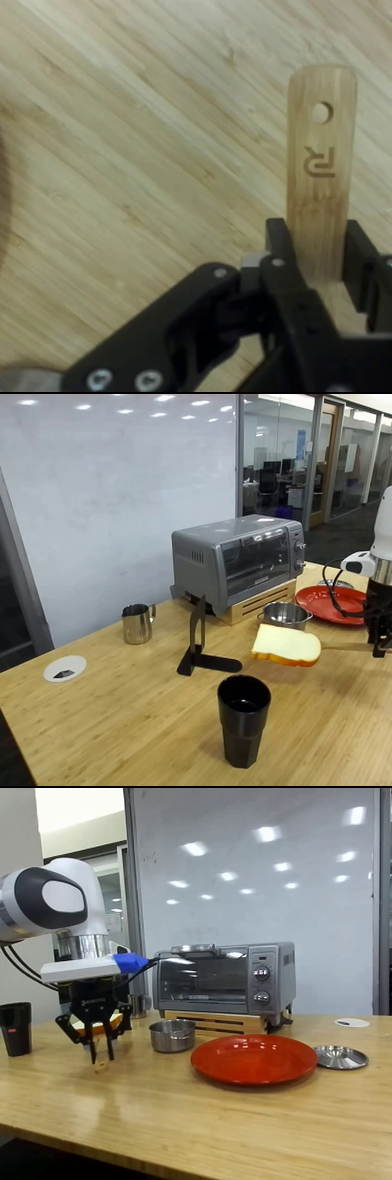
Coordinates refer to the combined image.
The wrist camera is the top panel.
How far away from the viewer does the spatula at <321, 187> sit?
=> 143 millimetres
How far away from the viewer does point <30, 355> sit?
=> 270 millimetres
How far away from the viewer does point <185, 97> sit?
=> 215 millimetres
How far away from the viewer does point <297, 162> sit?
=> 143 millimetres
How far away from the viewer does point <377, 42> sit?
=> 192 millimetres
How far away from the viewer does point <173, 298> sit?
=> 108 millimetres
